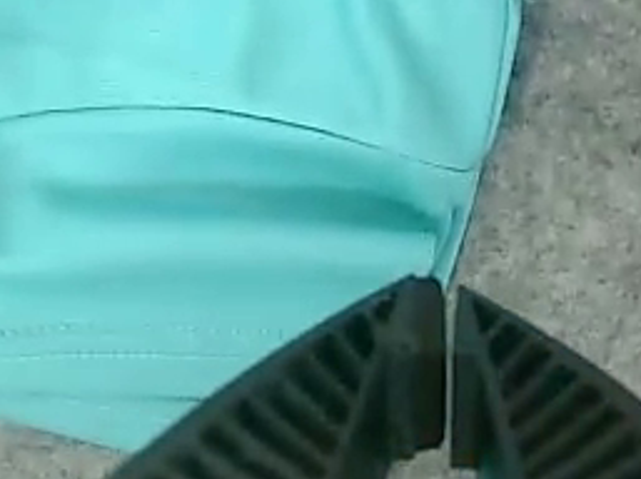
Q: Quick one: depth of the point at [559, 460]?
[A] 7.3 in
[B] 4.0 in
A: B
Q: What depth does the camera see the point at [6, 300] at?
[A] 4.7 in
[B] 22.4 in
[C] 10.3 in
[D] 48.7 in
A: C
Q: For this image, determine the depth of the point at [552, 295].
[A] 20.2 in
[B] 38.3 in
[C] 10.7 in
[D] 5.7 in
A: C
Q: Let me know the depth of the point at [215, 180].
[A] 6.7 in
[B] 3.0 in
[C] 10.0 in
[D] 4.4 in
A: C
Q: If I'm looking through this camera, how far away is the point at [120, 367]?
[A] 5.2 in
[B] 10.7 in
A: B
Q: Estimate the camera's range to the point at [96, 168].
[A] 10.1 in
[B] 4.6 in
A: A
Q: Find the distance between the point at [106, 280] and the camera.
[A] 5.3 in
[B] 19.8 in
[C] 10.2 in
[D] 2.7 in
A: C
